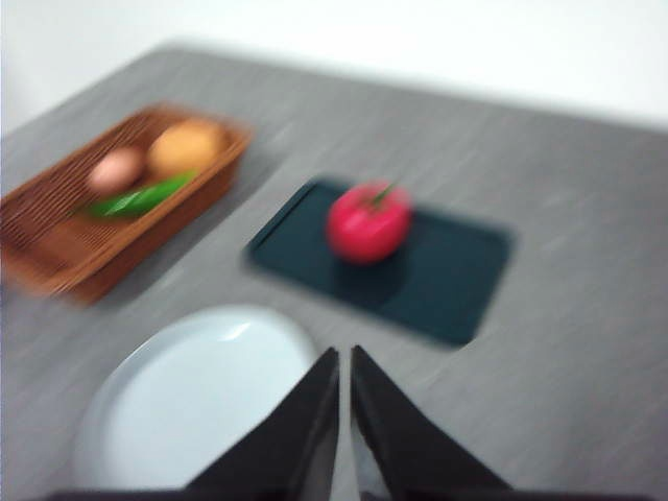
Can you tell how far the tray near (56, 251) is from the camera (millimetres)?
553 mm

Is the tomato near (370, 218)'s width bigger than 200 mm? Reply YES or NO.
NO

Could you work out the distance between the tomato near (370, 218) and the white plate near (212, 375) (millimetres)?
207 mm

